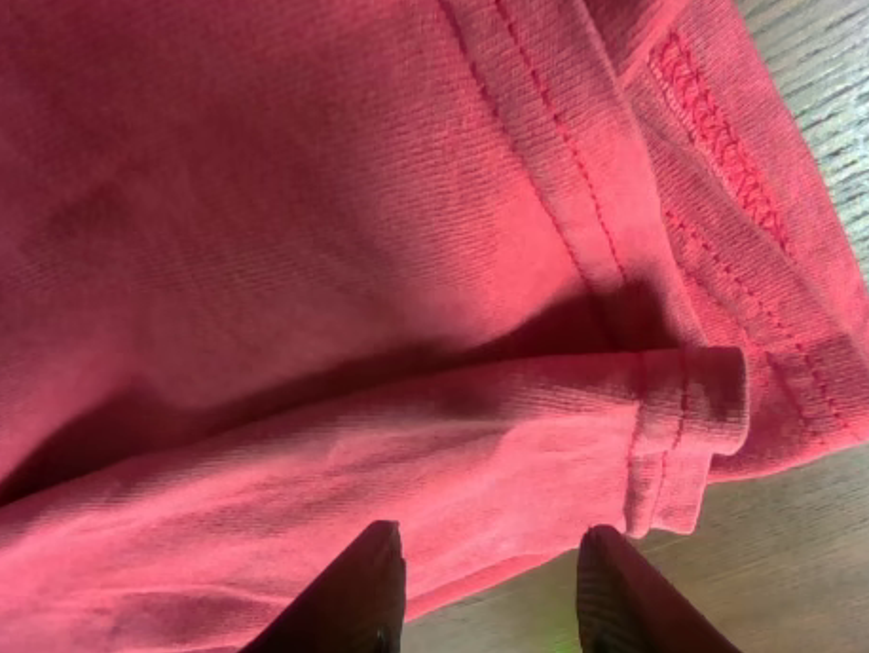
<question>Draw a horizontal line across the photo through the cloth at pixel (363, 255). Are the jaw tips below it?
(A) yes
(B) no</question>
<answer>(A) yes</answer>
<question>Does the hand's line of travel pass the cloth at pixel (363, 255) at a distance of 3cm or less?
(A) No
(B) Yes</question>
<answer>(A) No</answer>
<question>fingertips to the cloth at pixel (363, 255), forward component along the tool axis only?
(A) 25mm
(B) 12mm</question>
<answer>(A) 25mm</answer>
